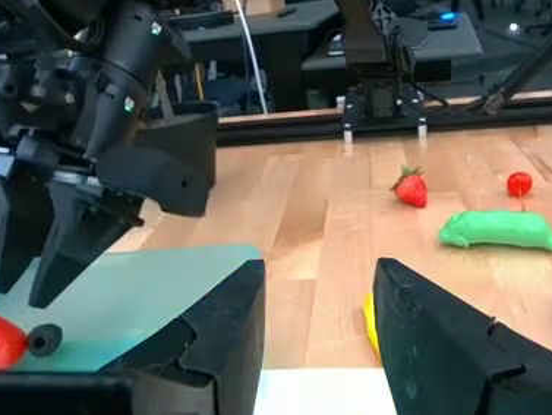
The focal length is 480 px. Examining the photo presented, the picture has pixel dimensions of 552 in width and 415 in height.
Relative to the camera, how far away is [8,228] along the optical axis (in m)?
0.298

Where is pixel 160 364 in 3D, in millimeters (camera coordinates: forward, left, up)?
(62, 15, -20)

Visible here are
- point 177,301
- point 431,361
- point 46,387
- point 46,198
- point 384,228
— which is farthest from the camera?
point 384,228

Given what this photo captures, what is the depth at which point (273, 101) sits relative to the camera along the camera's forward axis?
1.096 m

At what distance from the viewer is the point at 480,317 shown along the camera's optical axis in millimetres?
74

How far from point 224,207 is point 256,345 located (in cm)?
47.3

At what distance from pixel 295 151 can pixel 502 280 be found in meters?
0.391

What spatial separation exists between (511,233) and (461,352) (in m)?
0.371

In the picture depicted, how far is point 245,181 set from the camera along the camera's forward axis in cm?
62.8

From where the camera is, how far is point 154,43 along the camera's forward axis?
0.307 meters

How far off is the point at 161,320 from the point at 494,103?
574mm

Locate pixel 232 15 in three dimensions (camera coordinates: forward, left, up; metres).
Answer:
(1.112, 0.104, 0.454)

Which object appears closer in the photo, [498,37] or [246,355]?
[246,355]

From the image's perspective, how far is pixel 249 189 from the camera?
1.968 feet

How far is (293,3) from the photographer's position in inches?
52.94

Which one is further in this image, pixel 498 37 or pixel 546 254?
pixel 498 37

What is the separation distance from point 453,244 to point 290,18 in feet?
2.883

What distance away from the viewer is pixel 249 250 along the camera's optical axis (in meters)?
0.321

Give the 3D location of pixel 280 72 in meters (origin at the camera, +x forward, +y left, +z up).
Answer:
(1.060, -0.010, 0.303)

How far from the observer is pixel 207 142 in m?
0.585

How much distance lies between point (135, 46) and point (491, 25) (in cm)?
403.8

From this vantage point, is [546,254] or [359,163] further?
[359,163]

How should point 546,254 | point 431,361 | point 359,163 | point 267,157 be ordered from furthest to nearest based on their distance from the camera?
point 267,157 > point 359,163 > point 546,254 > point 431,361
